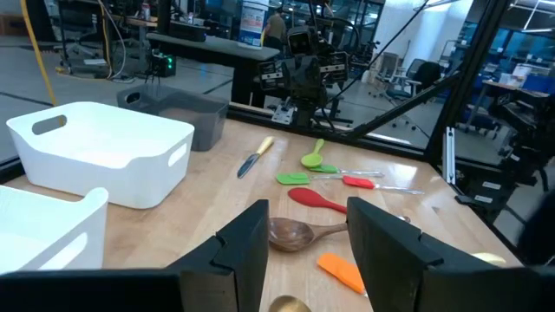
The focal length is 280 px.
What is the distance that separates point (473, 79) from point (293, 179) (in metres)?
0.504

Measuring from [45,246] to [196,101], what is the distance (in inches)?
20.10

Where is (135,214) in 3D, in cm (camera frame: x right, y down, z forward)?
(-18.0, 7.0, 34.9)

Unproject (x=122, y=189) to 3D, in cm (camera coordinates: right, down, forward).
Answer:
(-19.2, 3.8, 34.2)

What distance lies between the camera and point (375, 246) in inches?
3.13

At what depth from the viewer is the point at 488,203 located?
2.461 ft

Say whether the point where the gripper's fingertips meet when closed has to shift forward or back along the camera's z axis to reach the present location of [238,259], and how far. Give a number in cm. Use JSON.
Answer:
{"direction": "back", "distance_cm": 4.7}

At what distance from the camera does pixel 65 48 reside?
3646mm

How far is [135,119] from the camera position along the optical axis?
1.448 ft

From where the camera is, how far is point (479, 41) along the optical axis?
61.8 cm

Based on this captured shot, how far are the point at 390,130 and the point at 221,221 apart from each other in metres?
4.041

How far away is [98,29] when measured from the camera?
3599 mm

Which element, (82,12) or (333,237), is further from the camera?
(82,12)

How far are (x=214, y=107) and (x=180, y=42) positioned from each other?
22.71 inches

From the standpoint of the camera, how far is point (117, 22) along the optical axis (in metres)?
3.604

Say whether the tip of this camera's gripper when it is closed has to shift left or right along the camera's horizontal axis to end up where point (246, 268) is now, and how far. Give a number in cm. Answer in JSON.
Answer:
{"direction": "left", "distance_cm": 1.8}

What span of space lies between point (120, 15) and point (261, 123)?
3.864 metres

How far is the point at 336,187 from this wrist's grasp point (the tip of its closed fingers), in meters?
0.419

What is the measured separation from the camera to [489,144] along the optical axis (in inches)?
178.71

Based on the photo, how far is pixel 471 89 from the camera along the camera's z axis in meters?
0.663

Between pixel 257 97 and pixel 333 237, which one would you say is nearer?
pixel 333 237

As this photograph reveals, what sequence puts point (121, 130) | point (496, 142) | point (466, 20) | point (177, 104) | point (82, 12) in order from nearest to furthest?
point (121, 130)
point (177, 104)
point (82, 12)
point (466, 20)
point (496, 142)

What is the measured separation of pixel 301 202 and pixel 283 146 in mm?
228

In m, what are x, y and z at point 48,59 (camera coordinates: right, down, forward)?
(-3.274, -1.404, 3.921)

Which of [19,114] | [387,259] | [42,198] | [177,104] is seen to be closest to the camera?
[387,259]

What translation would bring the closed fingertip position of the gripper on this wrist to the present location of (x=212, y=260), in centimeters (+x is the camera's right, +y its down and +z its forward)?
(-2.5, 0.3, -4.8)
